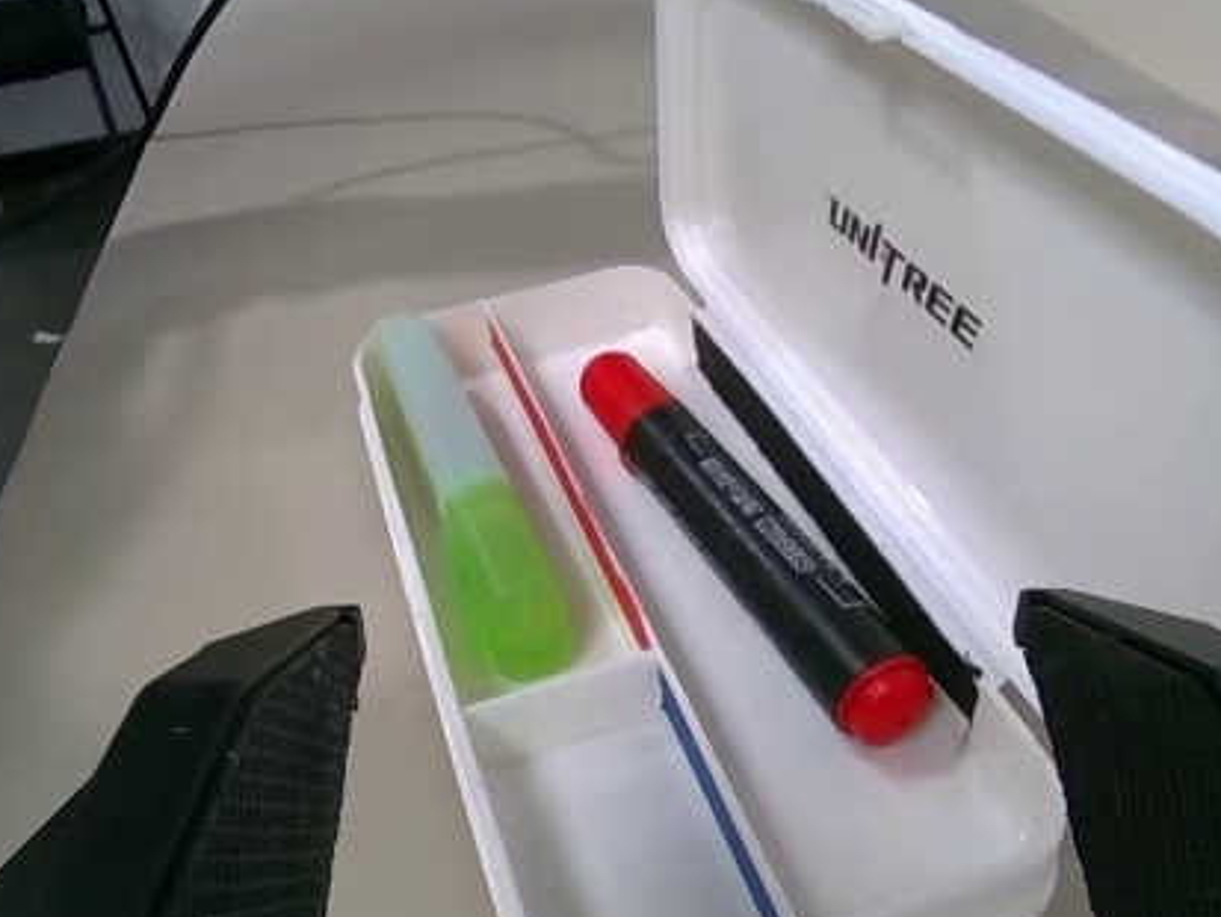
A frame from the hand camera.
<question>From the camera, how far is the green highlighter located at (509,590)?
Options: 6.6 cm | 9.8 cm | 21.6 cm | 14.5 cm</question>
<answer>21.6 cm</answer>
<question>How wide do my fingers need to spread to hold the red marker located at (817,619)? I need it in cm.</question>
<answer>1.6 cm.</answer>
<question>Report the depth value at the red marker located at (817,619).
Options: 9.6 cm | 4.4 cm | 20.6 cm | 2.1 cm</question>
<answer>20.6 cm</answer>
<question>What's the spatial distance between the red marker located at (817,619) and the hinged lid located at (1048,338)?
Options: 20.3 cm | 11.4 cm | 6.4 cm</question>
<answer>6.4 cm</answer>
